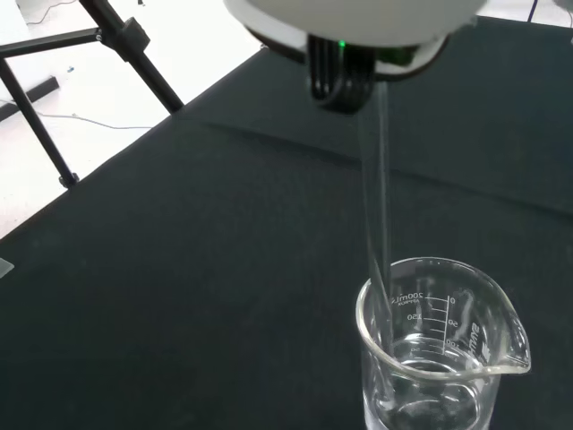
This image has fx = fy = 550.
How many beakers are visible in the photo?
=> One beaker
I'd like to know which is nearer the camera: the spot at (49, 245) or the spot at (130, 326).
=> the spot at (130, 326)
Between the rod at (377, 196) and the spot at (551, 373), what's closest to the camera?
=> the spot at (551, 373)
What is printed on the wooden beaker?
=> The beaker is not wooden but transparent, and it bears white graduation markings.
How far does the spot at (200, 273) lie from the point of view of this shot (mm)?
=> 414 millimetres
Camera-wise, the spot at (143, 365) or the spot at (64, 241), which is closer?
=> the spot at (143, 365)
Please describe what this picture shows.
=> A long, clear rod extends downward from beneath a pale device into a transparent graduated beaker on a dark surface, with black metal legs visible over a pale floor in the background.
